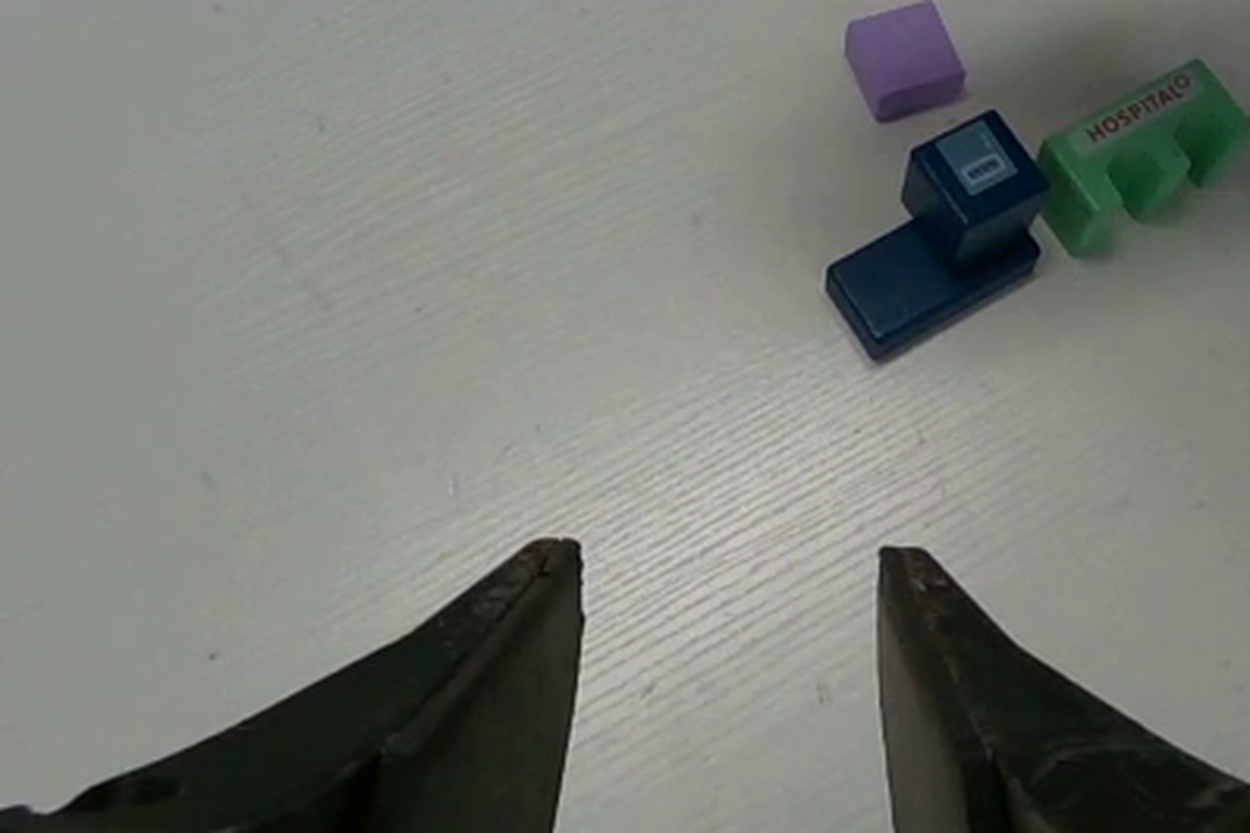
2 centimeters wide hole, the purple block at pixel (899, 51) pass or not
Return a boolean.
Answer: False
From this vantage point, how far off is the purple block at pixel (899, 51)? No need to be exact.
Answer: 39 centimeters.
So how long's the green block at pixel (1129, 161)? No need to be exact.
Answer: 6 centimeters.
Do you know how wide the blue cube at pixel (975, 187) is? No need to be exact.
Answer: 4 centimeters.
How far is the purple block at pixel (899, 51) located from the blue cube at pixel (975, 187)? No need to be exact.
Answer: 7 centimeters.
